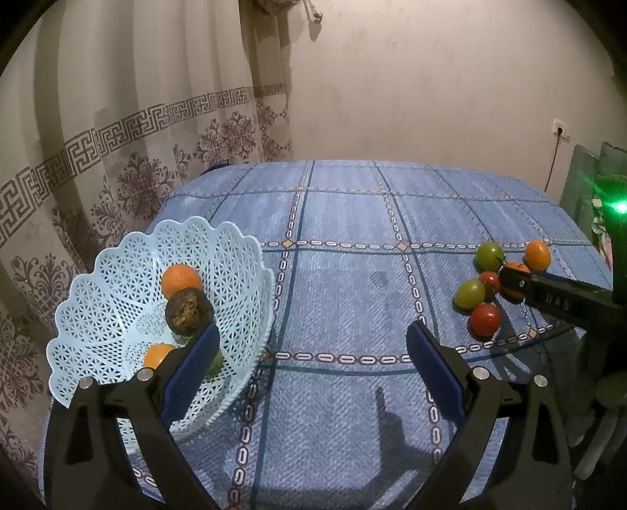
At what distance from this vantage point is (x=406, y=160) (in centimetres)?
100.3

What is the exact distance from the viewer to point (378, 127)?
3.051ft

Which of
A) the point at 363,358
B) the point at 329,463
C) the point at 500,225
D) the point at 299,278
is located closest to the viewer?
the point at 329,463

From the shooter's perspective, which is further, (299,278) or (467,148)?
(467,148)

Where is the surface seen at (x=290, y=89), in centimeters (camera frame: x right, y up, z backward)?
(-8.9, 73.7, -87.1)

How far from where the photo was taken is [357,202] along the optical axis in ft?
1.06

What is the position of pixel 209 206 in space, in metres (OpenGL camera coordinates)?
(-0.154, 0.077, -0.335)

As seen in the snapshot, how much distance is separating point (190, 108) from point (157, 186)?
228mm

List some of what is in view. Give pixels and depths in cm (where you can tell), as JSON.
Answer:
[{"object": "patterned curtain", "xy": [78, 156]}, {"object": "dark brownish fruit", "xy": [189, 312], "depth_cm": 16.1}, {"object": "blue checked cloth", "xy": [345, 235], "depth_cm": 26.9}, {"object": "light blue lattice basket", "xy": [117, 290], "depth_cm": 18.7}, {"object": "cable", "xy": [557, 148]}]

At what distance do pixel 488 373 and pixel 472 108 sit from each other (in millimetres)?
1214

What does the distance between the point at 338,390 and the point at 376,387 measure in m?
0.03

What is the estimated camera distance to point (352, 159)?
3.438 ft

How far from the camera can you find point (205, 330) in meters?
0.10

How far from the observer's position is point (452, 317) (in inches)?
7.16

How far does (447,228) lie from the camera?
272mm

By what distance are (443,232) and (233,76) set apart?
62.2cm

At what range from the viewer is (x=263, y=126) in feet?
3.02

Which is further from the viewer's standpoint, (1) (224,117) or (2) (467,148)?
(2) (467,148)
